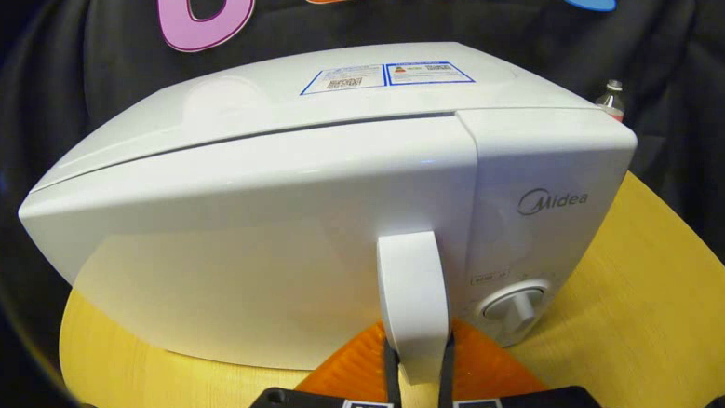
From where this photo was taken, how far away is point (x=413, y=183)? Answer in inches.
Looks like 3.4 inches.
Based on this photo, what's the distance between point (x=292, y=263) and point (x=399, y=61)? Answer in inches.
The distance is about 6.1 inches.
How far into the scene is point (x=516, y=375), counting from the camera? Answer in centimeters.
The depth is 7.7 centimeters.
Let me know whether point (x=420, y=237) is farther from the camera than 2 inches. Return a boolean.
true
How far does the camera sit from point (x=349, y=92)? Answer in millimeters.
About 125 millimeters.
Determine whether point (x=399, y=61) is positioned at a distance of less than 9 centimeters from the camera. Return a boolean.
false
